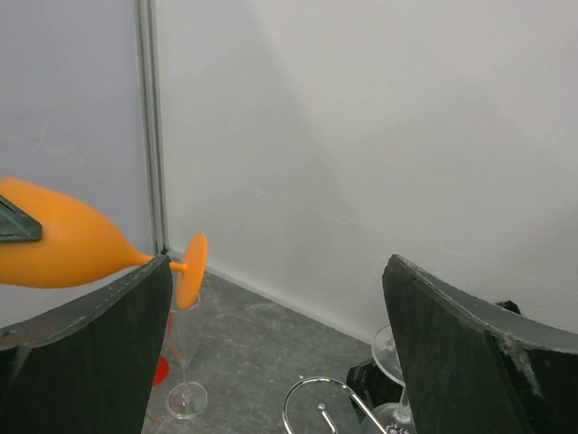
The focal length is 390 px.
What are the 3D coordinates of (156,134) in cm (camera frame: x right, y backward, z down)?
(-31.1, -90.9, -19.4)

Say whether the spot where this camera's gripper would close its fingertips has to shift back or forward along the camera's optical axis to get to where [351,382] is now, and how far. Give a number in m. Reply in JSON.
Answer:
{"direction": "forward", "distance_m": 0.343}

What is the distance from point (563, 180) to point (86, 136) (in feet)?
2.742

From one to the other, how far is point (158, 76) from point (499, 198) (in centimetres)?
72.1

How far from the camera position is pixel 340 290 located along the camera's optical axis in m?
0.815

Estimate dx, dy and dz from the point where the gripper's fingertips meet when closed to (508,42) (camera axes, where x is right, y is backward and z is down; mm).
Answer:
(301, -382, -253)

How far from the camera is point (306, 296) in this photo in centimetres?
86.5

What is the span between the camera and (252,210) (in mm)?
861

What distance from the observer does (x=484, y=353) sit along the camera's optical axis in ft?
0.250

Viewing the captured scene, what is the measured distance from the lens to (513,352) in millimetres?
67

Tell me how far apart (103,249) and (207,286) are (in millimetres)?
612

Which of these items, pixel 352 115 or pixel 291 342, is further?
pixel 291 342

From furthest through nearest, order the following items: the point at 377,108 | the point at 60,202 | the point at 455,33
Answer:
the point at 377,108 → the point at 455,33 → the point at 60,202

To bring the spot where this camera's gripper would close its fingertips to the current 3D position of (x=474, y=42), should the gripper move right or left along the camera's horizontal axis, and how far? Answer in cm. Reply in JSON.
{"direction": "right", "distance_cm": 26.5}

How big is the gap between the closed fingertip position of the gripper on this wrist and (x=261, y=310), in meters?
0.721

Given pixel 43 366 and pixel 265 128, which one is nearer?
pixel 43 366

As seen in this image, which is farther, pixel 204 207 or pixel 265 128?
pixel 204 207

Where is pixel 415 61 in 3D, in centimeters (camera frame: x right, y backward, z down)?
(19.3, -59.5, -23.7)

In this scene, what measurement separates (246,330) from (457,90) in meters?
0.572

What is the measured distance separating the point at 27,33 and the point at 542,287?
0.929 m

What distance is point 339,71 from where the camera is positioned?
659 mm

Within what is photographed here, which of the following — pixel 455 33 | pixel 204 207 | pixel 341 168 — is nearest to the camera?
pixel 455 33

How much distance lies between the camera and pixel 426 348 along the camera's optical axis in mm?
106

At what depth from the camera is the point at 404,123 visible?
637 mm

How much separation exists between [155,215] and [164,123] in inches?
9.55

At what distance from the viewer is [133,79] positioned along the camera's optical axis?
32.78 inches

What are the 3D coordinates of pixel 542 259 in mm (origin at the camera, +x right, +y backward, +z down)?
(389, -602, 65)
